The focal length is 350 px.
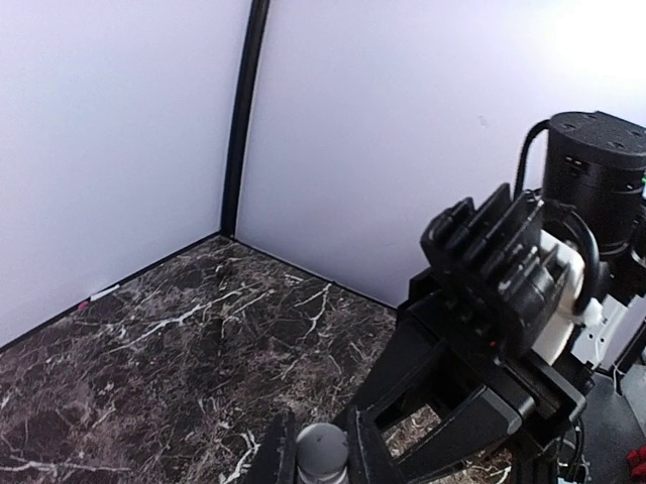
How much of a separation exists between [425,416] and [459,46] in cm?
61.5

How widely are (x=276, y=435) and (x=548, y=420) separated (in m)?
0.109

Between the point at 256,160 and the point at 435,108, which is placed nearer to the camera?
the point at 435,108

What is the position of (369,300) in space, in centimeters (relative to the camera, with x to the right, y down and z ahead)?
(11.0, 11.5, 68.2)

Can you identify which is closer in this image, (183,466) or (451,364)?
(451,364)

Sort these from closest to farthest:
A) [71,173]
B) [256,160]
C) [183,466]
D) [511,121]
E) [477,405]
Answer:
[477,405], [183,466], [71,173], [511,121], [256,160]

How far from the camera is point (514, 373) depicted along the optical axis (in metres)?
0.114

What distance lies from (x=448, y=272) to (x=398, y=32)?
627mm

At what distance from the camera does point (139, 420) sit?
13.75 inches

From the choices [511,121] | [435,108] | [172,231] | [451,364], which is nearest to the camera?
[451,364]

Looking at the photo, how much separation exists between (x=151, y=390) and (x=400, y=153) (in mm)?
579

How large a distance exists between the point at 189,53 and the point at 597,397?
104.8 cm

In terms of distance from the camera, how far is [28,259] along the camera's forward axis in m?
0.406

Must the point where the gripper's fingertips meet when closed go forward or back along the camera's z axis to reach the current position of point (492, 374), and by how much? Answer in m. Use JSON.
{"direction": "forward", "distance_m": 0.022}

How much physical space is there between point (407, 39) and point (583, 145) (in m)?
0.556

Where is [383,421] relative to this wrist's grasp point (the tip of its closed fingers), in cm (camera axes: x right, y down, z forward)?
(2.6, 2.1, 3.8)

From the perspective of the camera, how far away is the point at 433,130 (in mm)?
592

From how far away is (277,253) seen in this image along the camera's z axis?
85.1cm

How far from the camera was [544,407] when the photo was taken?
0.104 m

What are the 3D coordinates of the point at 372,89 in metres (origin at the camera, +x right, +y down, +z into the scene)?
(0.111, -0.296, 0.615)

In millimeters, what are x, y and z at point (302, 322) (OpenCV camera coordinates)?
(-22, 136, 587)

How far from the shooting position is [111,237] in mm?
555

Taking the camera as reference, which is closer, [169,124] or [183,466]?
[183,466]

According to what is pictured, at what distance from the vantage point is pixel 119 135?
19.64 inches

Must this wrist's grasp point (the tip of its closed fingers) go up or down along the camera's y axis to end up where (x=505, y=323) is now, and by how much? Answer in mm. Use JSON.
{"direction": "up", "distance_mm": 35}

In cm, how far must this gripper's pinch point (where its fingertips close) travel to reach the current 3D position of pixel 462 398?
7.2

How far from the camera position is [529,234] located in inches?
2.62
